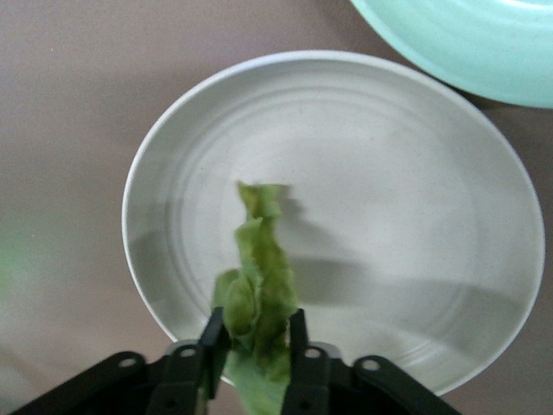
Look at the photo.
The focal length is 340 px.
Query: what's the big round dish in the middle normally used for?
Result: serving or eating food
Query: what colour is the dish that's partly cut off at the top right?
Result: It's a light mint or turquoise green.
Query: What distance separates pixel 200,341 from the lettuce at 257,294? Round it. Answer in a sentence.
Result: Taking depth into account, pixel 200,341 and the lettuce at 257,294 are 3 cm apart.
Query: Work out how far the lettuce at 257,294 is from the camera's viewpoint. Round it. Answer in a sentence.
Result: In camera coordinates, the lettuce at 257,294 has a depth of 14 cm.
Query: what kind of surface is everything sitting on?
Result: A plain, smooth brownish-grey surface, like a tabletop.
